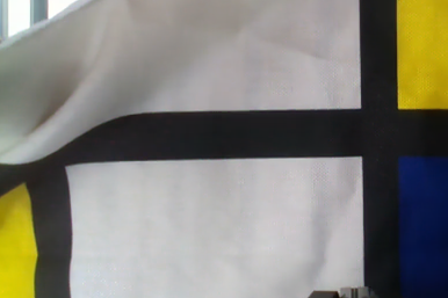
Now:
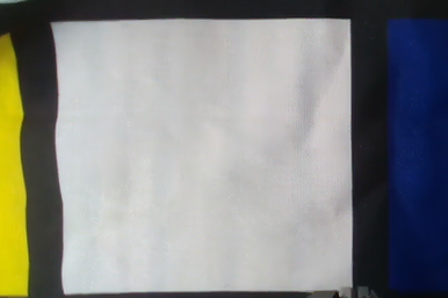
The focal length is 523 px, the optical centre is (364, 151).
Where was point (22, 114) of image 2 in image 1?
[36, 254]
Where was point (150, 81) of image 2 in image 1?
[164, 220]
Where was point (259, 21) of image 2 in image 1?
[272, 160]
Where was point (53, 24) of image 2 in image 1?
[68, 168]
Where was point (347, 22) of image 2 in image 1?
[359, 159]
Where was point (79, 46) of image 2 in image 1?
[93, 187]
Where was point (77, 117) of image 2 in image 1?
[91, 257]
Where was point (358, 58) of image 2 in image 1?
[370, 194]
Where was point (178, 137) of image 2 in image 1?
[191, 275]
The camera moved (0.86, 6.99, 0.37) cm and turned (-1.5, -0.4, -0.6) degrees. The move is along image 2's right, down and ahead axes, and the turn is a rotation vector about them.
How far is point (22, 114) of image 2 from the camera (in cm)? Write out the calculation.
Match in image 1: (36, 254)
Lens distortion: small
Corrected for the turn = (36, 254) rotated by (1.5, 0.4, 0.6) degrees = (42, 236)
Shift in y = 236 − 114 = 122 px
Pixels from centre = 236 − 151 = 85 px
Depth = (focal length × move down − pixels from centre × move ahead) ÷ shift = (523 × 6.99 − 85 × 0.37) ÷ 122 = (3655.77 − 31.45) ÷ 122 = 3624.32 ÷ 122 = 29.7 cm
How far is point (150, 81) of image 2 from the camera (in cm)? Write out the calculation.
Match in image 1: (164, 220)
Lens distortion: small
Corrected for the turn = (164, 220) rotated by (1.5, 0.4, 0.6) degrees = (168, 204)
Shift in y = 204 − 81 = 123 px
Pixels from centre = 204 − 151 = 53 px
Depth = (focal length × move down − pixels from centre × move ahead) ÷ shift = (523 × 6.99 − 53 × 0.37) ÷ 123 = (3655.77 − 19.61) ÷ 123 = 3636.16 ÷ 123 = 29.6 cm
